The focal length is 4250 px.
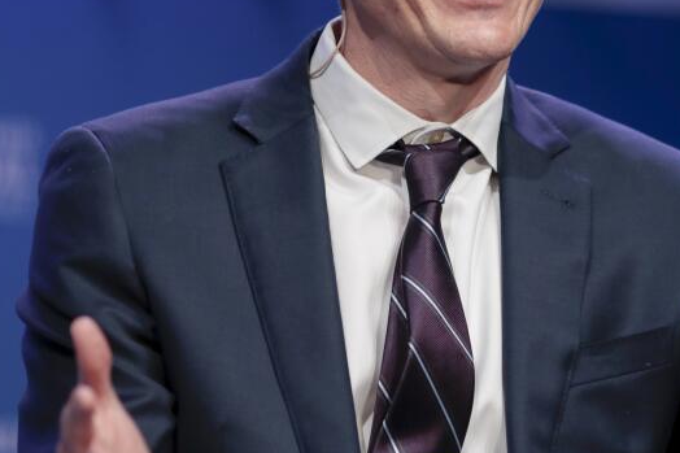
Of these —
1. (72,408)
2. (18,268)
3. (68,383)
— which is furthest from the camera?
(18,268)

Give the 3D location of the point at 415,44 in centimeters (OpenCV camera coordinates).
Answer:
(9, -21, 498)

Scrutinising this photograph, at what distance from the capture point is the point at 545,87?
36.3 ft

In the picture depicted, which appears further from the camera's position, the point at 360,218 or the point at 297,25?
the point at 297,25

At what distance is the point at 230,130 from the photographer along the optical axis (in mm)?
4955

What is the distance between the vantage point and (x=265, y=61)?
10.4m

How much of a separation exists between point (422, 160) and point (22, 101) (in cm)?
500

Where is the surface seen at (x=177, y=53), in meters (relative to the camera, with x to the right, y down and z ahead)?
(-0.39, -0.42, 10.24)

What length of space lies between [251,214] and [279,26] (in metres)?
5.66

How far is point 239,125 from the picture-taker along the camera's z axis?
4942 millimetres

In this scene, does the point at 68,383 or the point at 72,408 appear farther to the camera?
the point at 68,383

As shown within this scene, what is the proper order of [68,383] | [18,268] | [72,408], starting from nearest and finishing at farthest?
1. [72,408]
2. [68,383]
3. [18,268]

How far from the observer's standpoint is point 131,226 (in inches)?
185

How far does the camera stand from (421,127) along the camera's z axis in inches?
197

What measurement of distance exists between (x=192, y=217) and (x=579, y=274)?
1.49ft

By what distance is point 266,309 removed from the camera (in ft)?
15.3

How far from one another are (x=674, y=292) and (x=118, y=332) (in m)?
0.73

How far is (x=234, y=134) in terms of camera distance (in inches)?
195

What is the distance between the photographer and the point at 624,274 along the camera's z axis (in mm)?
4947

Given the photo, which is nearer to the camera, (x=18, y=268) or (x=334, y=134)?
(x=334, y=134)

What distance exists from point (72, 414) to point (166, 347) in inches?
37.8

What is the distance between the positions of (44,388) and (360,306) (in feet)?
1.41

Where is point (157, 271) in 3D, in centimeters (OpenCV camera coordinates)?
(-20, 5, 467)
